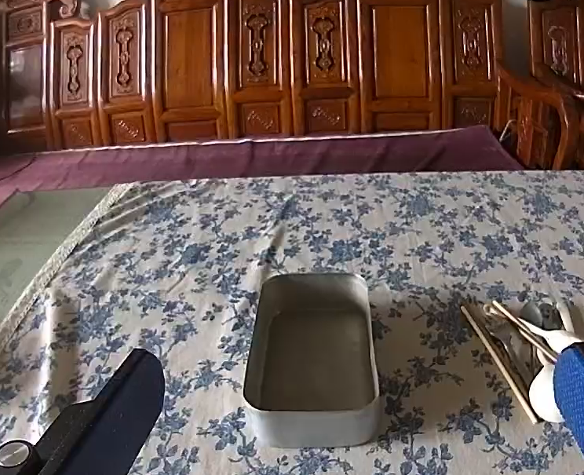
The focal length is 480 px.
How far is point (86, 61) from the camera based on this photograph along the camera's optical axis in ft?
5.218

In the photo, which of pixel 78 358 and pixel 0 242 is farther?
pixel 0 242

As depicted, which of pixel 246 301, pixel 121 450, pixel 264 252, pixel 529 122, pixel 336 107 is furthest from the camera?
pixel 336 107

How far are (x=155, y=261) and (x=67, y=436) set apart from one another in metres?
0.671

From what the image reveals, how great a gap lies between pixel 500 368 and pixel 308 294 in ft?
0.795

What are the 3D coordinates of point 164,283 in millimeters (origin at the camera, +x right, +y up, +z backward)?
(-184, -67, -676)

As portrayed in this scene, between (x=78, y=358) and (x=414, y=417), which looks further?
(x=78, y=358)

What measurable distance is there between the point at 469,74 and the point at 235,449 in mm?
1413

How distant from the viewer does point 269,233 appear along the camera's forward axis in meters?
0.775

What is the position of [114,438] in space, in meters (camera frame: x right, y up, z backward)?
(-0.040, -0.044, -0.095)

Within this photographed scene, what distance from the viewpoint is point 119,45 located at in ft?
5.124

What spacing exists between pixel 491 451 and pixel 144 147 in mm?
1469

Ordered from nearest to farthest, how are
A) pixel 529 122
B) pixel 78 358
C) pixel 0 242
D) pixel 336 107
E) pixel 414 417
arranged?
pixel 414 417
pixel 78 358
pixel 0 242
pixel 529 122
pixel 336 107

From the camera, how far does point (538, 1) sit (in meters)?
1.345

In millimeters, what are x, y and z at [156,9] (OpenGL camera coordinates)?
(-494, 780, -1505)

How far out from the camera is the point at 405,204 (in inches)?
32.75

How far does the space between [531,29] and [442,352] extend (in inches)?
53.61

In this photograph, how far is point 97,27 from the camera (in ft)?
5.096

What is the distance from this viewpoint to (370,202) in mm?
842

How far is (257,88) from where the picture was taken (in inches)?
60.90

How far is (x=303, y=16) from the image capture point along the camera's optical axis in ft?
4.816

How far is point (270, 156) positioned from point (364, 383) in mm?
1000
